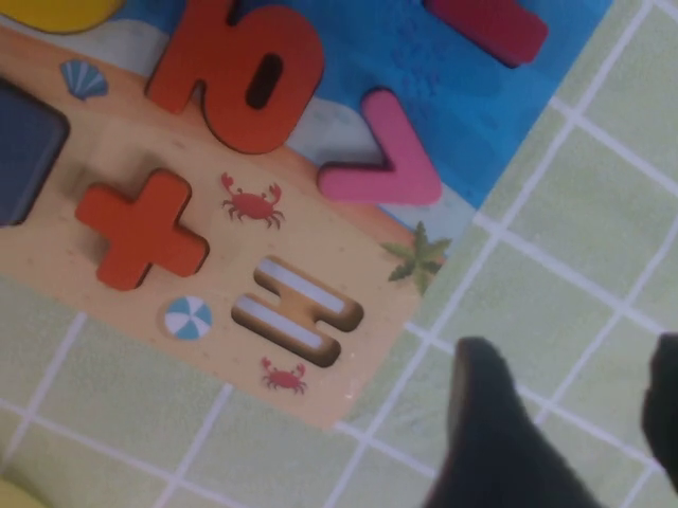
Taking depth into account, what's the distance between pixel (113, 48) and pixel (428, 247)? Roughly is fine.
4 in

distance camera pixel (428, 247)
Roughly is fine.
8 in

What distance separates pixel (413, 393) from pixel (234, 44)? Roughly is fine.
5 in

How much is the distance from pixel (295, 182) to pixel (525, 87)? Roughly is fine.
3 in

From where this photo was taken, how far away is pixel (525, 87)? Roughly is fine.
7 in

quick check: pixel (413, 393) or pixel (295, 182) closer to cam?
pixel (295, 182)

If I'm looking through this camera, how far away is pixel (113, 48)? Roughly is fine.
6 in

